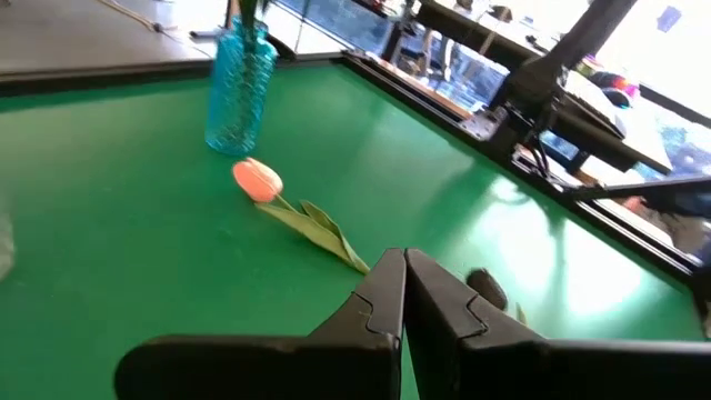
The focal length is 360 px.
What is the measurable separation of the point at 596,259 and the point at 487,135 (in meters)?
0.285

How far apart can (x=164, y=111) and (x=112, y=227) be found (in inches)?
7.32

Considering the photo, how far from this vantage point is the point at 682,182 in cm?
51.7

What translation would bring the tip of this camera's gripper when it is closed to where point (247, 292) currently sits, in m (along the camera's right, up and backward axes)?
(-0.095, -0.049, -0.165)

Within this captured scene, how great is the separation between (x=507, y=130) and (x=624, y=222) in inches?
10.28

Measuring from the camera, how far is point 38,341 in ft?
0.664

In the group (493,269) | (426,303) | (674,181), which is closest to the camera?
(426,303)

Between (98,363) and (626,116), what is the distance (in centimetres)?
139.3

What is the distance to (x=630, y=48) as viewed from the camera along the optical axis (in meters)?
2.880

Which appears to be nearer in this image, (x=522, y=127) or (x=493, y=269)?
(x=493, y=269)

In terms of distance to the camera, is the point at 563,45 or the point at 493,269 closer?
the point at 493,269

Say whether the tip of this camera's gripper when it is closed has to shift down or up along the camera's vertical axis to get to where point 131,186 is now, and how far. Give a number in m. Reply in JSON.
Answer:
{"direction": "up", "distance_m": 0.035}

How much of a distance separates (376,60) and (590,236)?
552mm

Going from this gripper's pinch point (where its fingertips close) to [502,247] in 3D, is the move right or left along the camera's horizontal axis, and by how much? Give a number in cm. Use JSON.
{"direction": "right", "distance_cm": 17.1}

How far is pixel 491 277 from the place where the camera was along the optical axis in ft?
1.261

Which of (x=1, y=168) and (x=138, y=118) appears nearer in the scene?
(x=1, y=168)

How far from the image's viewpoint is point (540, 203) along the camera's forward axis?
593 mm

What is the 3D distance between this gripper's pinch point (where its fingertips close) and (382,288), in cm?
3.2

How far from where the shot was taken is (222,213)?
1.066ft

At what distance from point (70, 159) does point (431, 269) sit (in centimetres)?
35.0

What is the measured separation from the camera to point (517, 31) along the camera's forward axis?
3.356 ft

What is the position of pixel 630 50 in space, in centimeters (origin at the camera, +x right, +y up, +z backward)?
(219.9, 124.5, -288.3)

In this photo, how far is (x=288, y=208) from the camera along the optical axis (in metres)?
0.352

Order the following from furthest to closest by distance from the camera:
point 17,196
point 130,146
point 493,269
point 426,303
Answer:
point 493,269, point 130,146, point 17,196, point 426,303

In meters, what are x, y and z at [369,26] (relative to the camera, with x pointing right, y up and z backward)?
(0.098, 1.638, -3.297)

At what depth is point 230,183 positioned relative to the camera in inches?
14.07

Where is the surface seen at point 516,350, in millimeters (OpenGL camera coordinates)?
(19, -18, -43)
